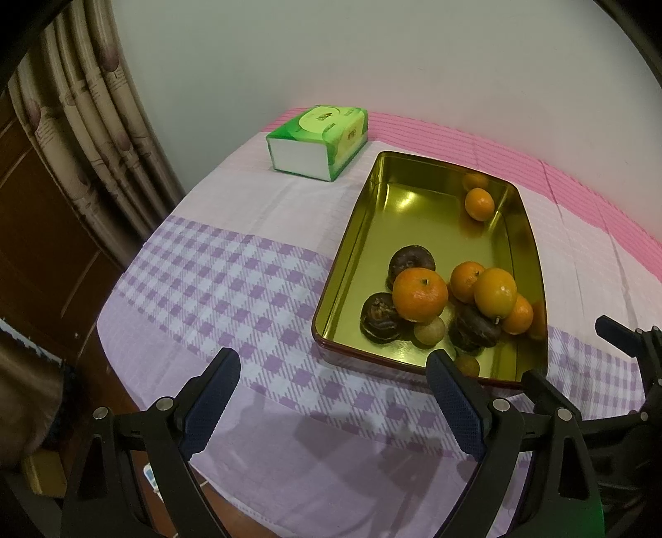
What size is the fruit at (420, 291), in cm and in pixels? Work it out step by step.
Actual size: about 3.7 cm
Opposite edges: (420, 267), (420, 322)
Size in pixels = 322 - 267 = 55 px
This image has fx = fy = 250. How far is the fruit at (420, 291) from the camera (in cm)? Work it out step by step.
Depth = focal length * actual size / size in pixels = 250 * 3.7 / 55 = 16.8 cm
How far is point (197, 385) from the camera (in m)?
0.077
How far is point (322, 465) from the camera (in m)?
0.149
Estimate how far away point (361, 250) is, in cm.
24.4
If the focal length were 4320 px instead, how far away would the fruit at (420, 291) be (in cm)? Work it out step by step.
Depth = focal length * actual size / size in pixels = 4320 * 3.7 / 55 = 290.6 cm
